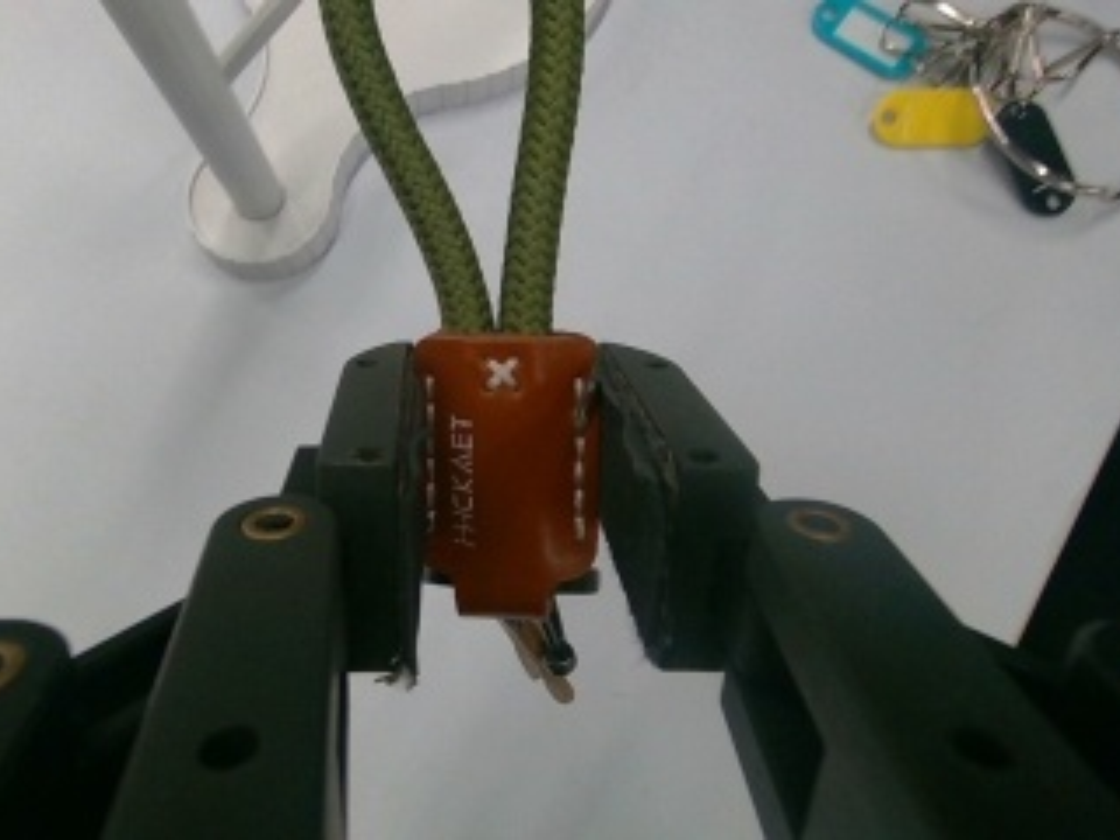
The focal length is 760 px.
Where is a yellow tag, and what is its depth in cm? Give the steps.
Location: (925, 117)
Opposite edges: (873, 117), (981, 117)
Apparent size = 981 - 873 = 108 px
True size ~ 4.2 cm
Distance from the camera = focal length * true size / apparent size = 760 * 4.2 / 108 = 29.6 cm
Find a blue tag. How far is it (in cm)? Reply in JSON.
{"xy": [894, 54], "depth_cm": 31.3}
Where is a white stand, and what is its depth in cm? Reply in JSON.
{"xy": [271, 183], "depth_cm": 28.1}
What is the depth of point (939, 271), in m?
0.30
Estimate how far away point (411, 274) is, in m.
0.30
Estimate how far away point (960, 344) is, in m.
0.29
